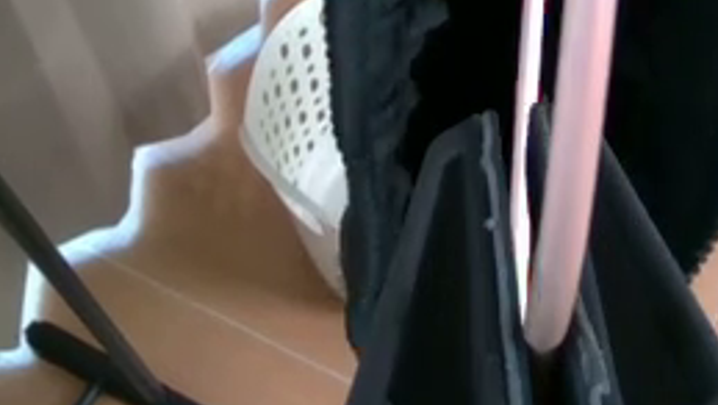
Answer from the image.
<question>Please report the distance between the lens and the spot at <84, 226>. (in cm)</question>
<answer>The camera is 118.0 cm from the spot at <84, 226>.</answer>
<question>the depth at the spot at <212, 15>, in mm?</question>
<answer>It's about 1180 mm away.</answer>
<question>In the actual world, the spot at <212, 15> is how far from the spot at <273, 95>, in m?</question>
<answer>I'd say 0.194 m.</answer>
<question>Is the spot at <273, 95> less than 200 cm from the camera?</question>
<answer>yes</answer>
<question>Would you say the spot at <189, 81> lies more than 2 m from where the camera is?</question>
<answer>no</answer>
